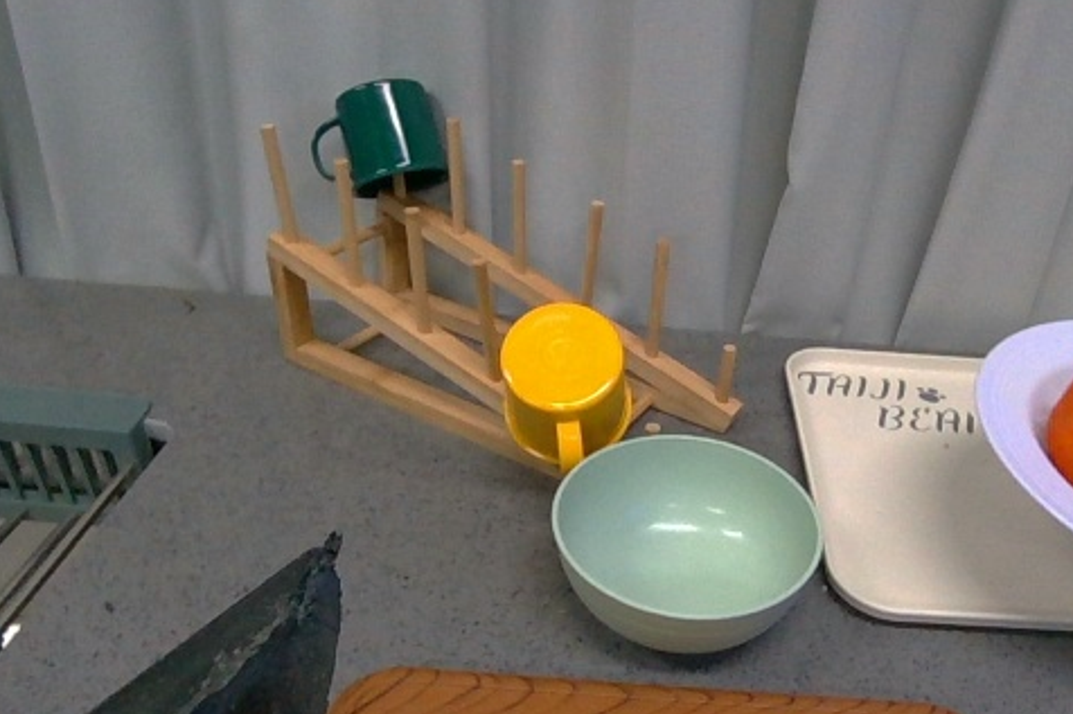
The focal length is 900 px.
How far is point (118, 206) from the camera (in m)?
0.71
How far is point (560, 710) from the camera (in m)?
0.41
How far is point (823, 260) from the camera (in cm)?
69.6
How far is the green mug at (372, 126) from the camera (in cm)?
62.9
